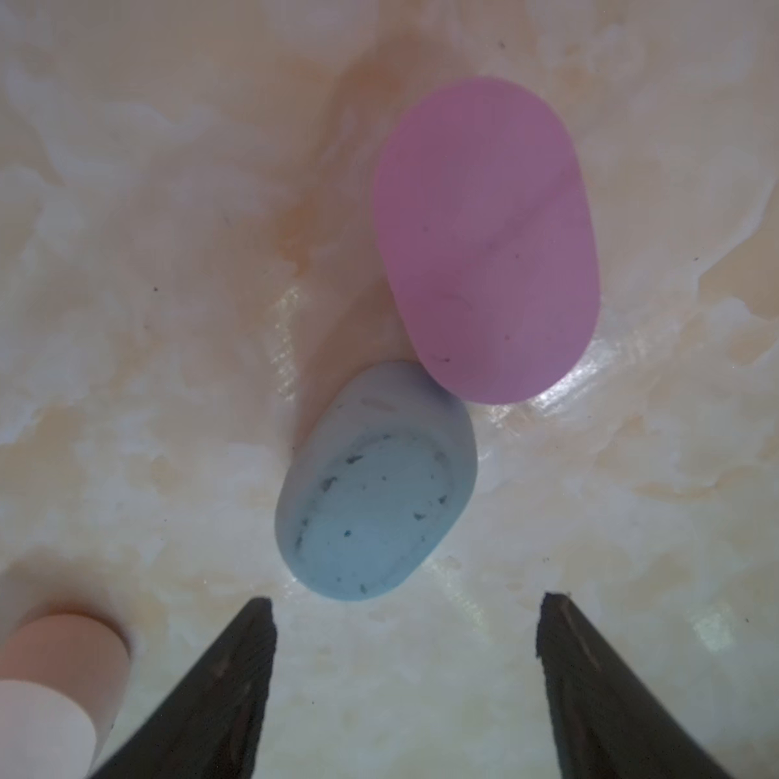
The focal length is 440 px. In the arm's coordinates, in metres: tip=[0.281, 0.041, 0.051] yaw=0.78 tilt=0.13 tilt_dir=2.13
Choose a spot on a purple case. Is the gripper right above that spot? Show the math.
Purple case: at (484, 243)
Going straight down, the gripper lands at: (404, 583)
Error right in the picture ≈ 0.015 m
Error up in the picture ≈ 0.074 m
Picture right, in the arm's axes = (cos(yaw), sin(yaw)) = (cos(0.78), sin(0.78)) = (0.711, 0.703)
Picture up, in the arm's axes = (-sin(yaw), cos(yaw)) = (-0.703, 0.711)
Move = error right × picture right + error up × picture up = 0.015 × (0.711, 0.703) + 0.074 × (-0.703, 0.711) = (-0.041, 0.063) m
New position = tip + move = (0.281, 0.041) + (-0.041, 0.063) = (0.240, 0.104) m
Distance to move = √((-0.041)² + 0.063²) = 0.075 m
Lined up (within 0.02 m)? 0.075 ≥ 0.02, so no
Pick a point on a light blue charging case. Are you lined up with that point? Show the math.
Light blue charging case: at (377, 483)
Going straight down, the gripper lands at: (404, 583)
Error right in the picture ≈ -0.007 m
Error up in the picture ≈ 0.026 m
Picture right, in the arm's axes = (cos(yaw), sin(yaw)) = (cos(0.78), sin(0.78)) = (0.711, 0.703)
Picture up, in the arm's axes = (-sin(yaw), cos(yaw)) = (-0.703, 0.711)
Move = error right × picture right + error up × picture up = -0.007 × (0.711, 0.703) + 0.026 × (-0.703, 0.711) = (-0.023, 0.014) m
New position = tip + move = (0.281, 0.041) + (-0.023, 0.014) = (0.258, 0.055) m
Distance to move = √((-0.023)² + 0.014²) = 0.027 m
Lined up (within 0.02 m)? 0.027 ≥ 0.02, so no
